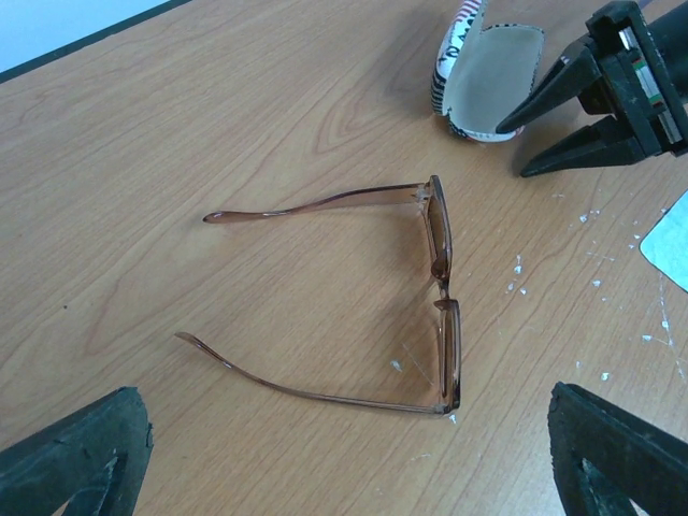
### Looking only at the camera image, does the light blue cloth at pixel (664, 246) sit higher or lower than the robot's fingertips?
higher

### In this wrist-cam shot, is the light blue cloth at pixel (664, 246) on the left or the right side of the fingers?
right

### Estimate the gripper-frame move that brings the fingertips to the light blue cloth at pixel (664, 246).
right 24.8 cm, down 5.5 cm and forward 22.9 cm

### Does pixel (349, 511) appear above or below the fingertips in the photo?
below

